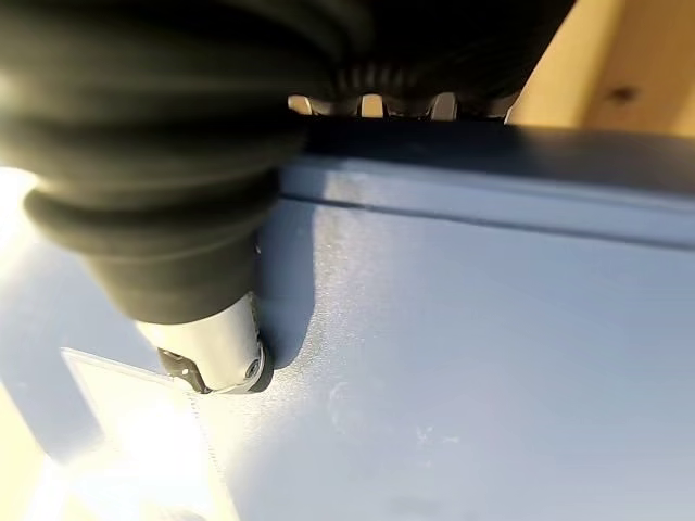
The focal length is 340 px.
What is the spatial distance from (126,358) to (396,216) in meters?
0.118

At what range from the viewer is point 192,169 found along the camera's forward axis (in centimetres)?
6.2

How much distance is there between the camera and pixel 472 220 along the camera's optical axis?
2.86 inches

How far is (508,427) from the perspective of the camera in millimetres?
96

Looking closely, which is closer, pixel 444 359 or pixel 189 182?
pixel 189 182

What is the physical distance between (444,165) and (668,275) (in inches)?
1.90

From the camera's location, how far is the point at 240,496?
0.166 metres

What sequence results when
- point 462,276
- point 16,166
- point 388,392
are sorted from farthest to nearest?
1. point 388,392
2. point 462,276
3. point 16,166

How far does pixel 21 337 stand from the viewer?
16.3cm

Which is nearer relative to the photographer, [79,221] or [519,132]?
[79,221]

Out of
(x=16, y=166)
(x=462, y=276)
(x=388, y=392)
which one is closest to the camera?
(x=16, y=166)

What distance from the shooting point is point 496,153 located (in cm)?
7.7

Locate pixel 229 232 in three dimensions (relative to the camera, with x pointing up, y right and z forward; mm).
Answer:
(9, -22, 73)

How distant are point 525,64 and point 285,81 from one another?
0.094 m

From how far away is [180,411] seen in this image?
0.143 meters

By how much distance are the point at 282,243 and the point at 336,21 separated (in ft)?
0.159

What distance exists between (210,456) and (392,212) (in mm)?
141

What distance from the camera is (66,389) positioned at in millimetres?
161

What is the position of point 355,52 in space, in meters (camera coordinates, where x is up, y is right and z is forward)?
(0.048, 0.005, 0.074)

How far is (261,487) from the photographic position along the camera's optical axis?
156mm

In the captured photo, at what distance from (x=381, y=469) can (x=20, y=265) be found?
0.147m

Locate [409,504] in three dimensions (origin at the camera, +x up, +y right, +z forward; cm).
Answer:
(-8.6, 2.9, 12.9)

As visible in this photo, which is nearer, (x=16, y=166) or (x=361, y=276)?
(x=16, y=166)
